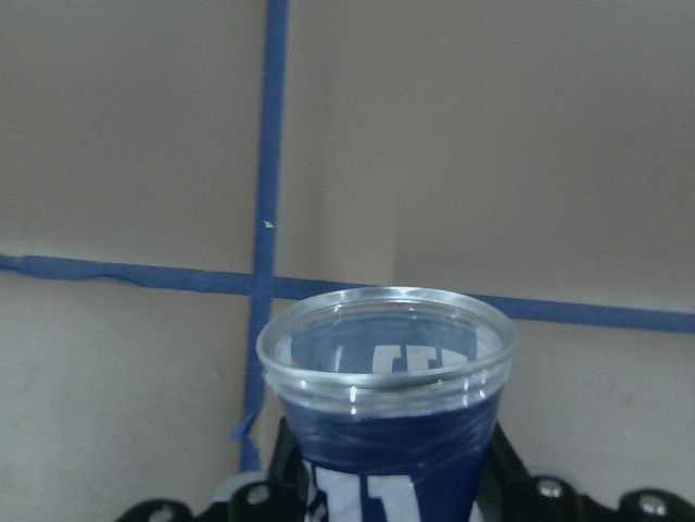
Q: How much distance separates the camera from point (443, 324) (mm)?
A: 175 mm
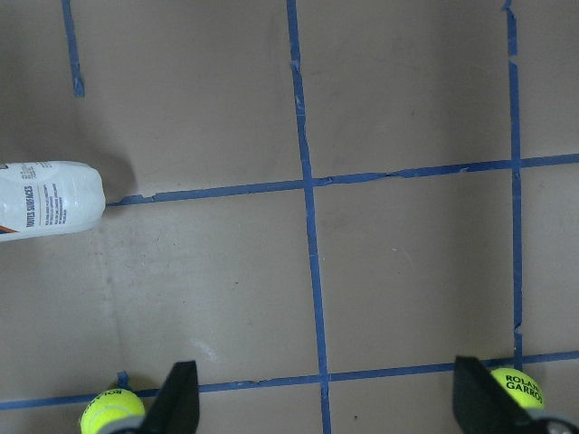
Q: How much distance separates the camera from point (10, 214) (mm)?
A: 382 mm
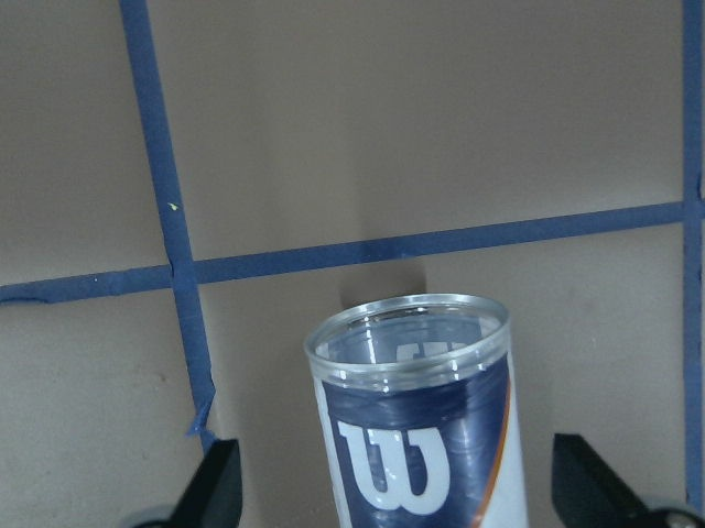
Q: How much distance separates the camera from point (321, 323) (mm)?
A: 210 mm
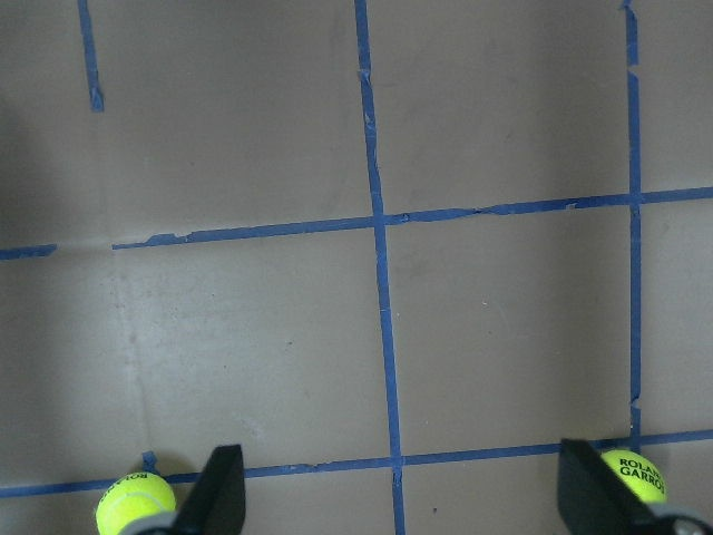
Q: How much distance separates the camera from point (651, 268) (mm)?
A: 485 mm
